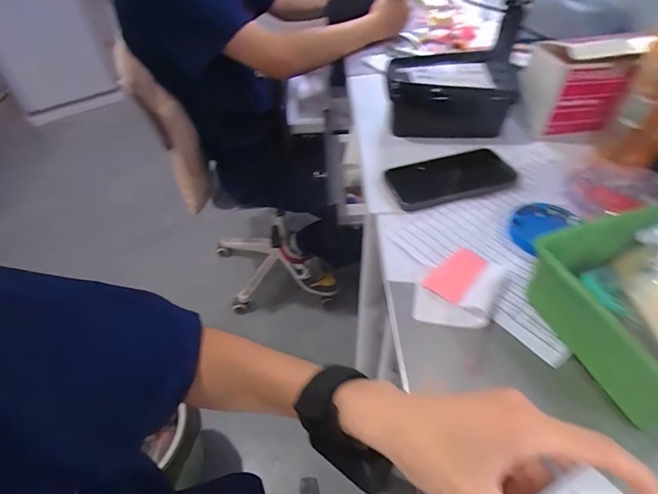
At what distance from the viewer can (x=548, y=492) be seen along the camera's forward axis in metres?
0.230

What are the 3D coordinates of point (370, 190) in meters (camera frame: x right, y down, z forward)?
(0.056, -0.074, 0.503)

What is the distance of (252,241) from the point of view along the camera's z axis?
1.485 m

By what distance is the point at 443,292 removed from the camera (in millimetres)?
381

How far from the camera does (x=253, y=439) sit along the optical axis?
3.628 ft

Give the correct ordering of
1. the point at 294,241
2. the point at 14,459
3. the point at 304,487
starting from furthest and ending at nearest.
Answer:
1. the point at 294,241
2. the point at 304,487
3. the point at 14,459

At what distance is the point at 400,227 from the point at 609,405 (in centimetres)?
24.6

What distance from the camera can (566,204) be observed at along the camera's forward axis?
1.492 feet

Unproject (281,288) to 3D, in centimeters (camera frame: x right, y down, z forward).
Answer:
(-17.2, 15.2, 137.4)

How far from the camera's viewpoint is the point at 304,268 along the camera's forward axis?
127.0 centimetres

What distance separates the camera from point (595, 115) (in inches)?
21.15

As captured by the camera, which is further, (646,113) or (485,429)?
(646,113)

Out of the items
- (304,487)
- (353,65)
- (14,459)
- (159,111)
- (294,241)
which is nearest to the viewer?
(14,459)

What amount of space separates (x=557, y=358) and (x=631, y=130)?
308mm

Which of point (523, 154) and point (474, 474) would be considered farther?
point (523, 154)

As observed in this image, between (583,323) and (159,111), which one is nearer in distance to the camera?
(583,323)

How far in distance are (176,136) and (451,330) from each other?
0.813m

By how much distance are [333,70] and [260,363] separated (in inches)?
36.09

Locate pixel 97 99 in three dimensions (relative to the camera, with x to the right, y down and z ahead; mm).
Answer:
(-1481, -941, 2424)

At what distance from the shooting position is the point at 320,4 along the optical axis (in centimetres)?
99.8

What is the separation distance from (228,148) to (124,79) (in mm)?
297

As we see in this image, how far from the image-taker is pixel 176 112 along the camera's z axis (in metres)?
0.858

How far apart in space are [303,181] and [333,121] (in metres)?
0.207
